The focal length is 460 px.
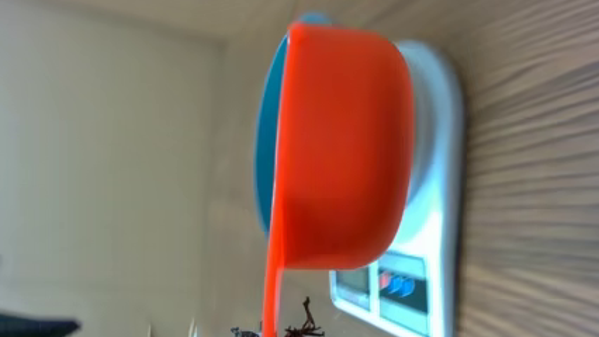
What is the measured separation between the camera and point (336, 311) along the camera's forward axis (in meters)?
0.451

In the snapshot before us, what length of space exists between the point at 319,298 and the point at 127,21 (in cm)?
79.1

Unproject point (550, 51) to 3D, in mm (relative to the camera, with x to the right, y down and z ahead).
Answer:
(140, -65, 263)

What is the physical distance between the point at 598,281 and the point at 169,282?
0.998 metres

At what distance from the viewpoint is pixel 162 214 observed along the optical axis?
106.2 centimetres

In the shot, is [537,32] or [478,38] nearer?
[537,32]

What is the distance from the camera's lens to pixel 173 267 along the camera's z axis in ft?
3.549

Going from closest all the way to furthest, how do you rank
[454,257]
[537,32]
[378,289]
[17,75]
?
1. [537,32]
2. [454,257]
3. [378,289]
4. [17,75]

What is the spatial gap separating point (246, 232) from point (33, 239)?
0.513 m

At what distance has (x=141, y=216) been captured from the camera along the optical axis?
1040 millimetres

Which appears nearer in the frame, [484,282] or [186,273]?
[484,282]

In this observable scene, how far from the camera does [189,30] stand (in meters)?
1.018

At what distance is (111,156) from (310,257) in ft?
3.271

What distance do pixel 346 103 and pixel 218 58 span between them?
103.9cm

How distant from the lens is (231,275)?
0.827 metres

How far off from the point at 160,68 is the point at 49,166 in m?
0.322

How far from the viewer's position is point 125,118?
3.315 ft

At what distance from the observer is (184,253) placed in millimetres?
1092

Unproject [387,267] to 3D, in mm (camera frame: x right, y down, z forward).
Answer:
(66, 75, 346)

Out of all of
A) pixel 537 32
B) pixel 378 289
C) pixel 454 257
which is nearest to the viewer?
pixel 537 32

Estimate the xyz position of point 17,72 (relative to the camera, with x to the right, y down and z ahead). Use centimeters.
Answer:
(-57.7, -19.7, 91.7)

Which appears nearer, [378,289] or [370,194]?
[370,194]

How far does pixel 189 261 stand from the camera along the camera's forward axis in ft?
3.602
